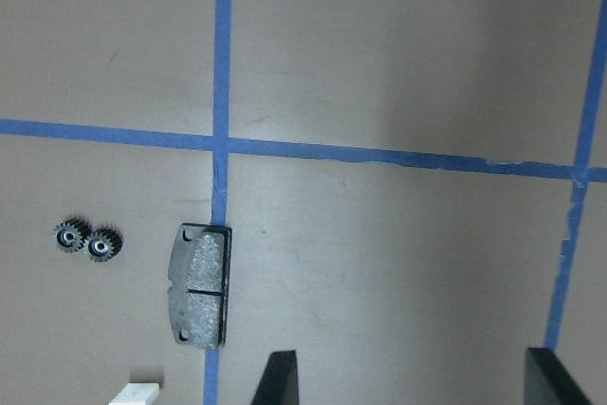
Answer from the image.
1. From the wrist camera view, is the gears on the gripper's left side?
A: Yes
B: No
A
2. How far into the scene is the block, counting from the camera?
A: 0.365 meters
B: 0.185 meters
A
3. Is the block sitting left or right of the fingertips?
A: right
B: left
B
